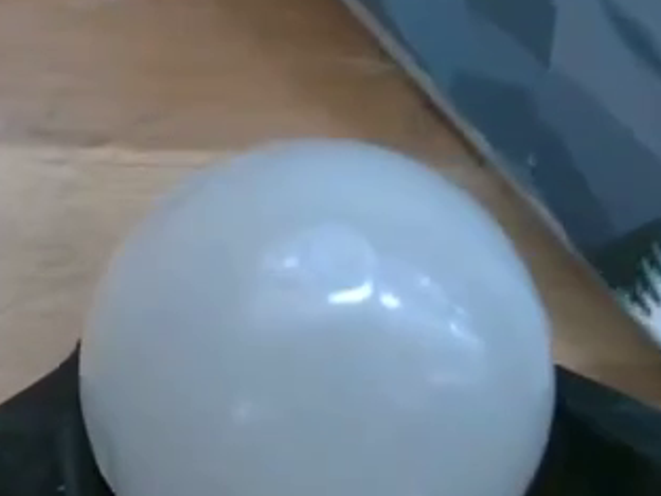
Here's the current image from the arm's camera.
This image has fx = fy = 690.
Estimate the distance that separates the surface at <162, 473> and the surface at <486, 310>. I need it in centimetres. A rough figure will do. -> The distance is about 4 cm.
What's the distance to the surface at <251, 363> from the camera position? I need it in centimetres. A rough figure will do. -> 7 cm from the camera.
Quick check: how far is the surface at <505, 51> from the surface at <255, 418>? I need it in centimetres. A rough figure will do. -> About 7 cm.
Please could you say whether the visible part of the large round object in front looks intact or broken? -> The visible part looks intact.
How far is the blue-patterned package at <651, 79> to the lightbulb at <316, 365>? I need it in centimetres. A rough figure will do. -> Roughly 7 cm in a straight line.
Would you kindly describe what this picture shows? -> A glossy, white, dome-shaped object that looks like a lightbulb is seen close up between dark gripper parts, with a wooden surface and a flat blue-grey patterned item behind it.
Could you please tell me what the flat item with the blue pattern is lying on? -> A wooden surface
